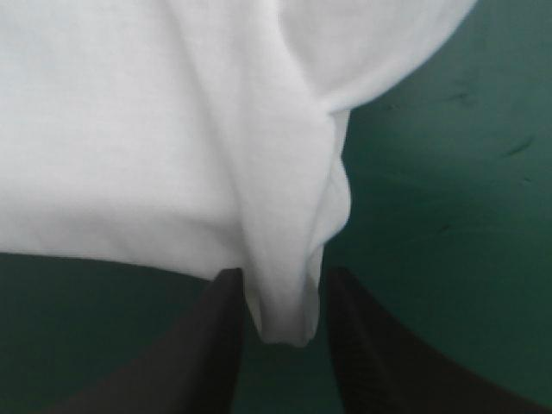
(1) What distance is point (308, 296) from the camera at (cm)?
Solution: Depth: 12 cm.
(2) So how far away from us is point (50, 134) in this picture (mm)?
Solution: Approximately 128 mm.
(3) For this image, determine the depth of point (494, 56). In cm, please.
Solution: Point (494, 56) sits about 12 cm away.
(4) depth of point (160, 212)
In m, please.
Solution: I'd say 0.12 m.
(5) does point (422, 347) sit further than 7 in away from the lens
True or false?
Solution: false
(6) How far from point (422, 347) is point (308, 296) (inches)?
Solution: Roughly 2 in in a straight line.
